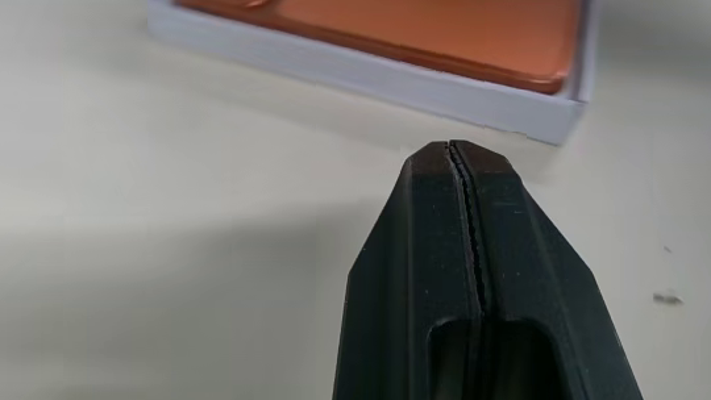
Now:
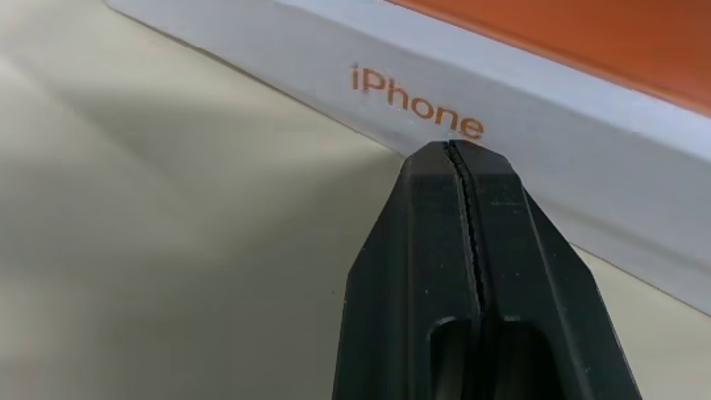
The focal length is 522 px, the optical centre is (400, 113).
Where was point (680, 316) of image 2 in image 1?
[530, 98]
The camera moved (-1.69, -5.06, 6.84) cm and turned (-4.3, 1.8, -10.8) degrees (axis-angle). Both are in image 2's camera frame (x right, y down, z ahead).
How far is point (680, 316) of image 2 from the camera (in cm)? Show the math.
In image 1: (530, 98)
Lens distortion: small
With the camera's turn undone = (530, 98) rotated by (4.3, -1.8, 10.8) degrees = (517, 82)
Disparity in y = 82 - 316 = -234 px
Pixels from centre = 82 - 113 = -31 px
Depth = (focal length * move down - pixels from centre * move ahead) / disparity = (522 * (-5.06) - (-31) * 6.84) / (-234) = (-2641.32 - (-212.04)) / (-234) = -2429.28 / (-234) = 10.4 cm
